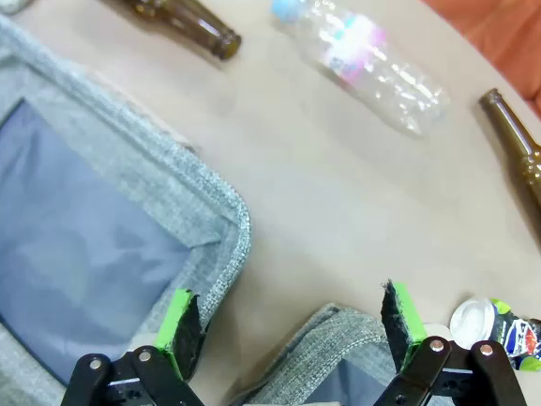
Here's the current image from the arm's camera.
1. Compare the surface at x=85, y=358 with the surface at x=7, y=263: which one is closer to the camera?
The surface at x=85, y=358
2. What distance is the blue-green can at x=509, y=338 from the camera at (millimetres)?
Around 232 millimetres
3. So is the surface at x=149, y=172 further from the camera than 300 millimetres, would you say? (yes/no)
No
4. Depth comparison between the surface at x=500, y=85 and the surface at x=341, y=263: which is farther?
The surface at x=500, y=85
